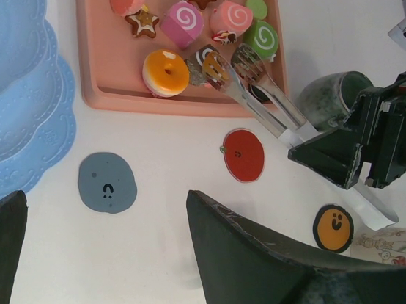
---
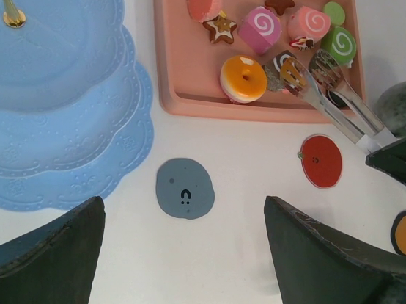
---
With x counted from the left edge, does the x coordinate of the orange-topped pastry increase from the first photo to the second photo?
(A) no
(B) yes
(B)
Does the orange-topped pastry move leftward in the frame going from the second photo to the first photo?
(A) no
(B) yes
(B)
